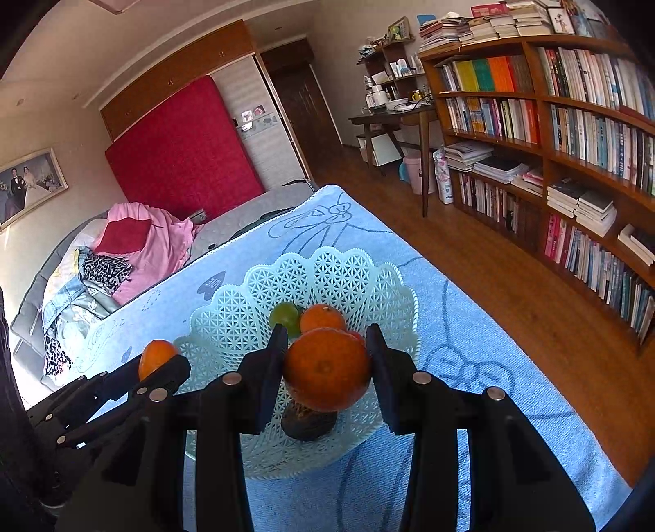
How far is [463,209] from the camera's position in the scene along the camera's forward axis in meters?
1.566

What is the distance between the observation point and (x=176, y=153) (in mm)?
2460

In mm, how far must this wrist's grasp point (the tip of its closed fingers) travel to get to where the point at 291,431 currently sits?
75

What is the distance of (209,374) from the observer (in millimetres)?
203

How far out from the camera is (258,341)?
24.8cm

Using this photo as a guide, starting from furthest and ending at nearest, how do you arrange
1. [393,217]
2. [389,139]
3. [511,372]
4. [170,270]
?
1. [389,139]
2. [393,217]
3. [170,270]
4. [511,372]

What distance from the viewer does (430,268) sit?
25.3 centimetres

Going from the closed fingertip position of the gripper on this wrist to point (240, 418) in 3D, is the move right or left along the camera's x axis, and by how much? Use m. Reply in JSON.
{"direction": "left", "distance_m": 0.026}

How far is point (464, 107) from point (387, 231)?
1.402m

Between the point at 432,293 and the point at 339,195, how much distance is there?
32.1cm

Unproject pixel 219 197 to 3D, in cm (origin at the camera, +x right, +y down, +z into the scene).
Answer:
(-128.1, -87.2, 280.5)

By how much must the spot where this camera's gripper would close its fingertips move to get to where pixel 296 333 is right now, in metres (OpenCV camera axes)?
(-0.027, 0.024, 0.099)

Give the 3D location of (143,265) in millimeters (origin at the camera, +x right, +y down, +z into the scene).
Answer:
(-1102, -19, 1252)

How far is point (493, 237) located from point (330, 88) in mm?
4119

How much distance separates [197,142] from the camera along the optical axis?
8.059 feet

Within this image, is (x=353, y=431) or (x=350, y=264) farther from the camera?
(x=350, y=264)

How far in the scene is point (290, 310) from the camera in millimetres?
232

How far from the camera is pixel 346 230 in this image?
37.1cm

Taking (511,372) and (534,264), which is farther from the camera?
(534,264)

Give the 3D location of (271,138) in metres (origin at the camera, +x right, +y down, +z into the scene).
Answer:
(-0.694, -1.697, 2.945)

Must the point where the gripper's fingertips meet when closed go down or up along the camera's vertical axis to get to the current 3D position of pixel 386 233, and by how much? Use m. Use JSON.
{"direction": "up", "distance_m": 0.084}

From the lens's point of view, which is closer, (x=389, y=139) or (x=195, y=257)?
(x=195, y=257)

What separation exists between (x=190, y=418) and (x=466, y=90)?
166.1cm

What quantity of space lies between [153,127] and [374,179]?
9.280 ft

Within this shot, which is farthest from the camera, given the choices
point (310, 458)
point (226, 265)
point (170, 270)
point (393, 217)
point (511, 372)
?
point (393, 217)

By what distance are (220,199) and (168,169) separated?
2.714ft

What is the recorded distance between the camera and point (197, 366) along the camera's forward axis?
0.201 m
